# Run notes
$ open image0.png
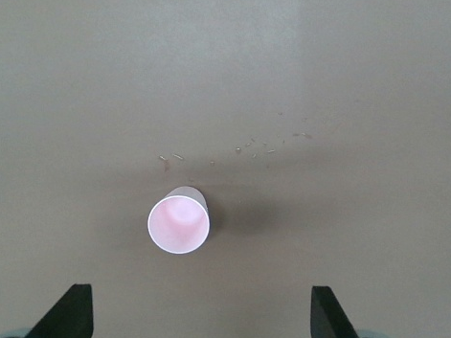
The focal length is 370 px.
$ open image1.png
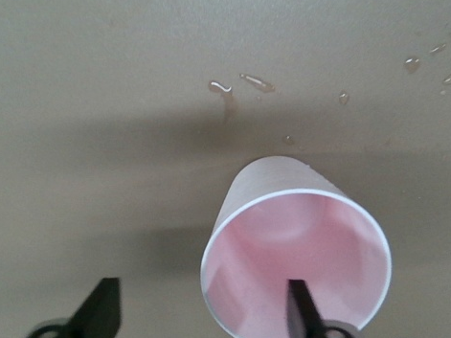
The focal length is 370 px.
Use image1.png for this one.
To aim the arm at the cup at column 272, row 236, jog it 0.038m to the right and 0.006m up.
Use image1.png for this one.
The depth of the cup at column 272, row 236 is 0.229m.
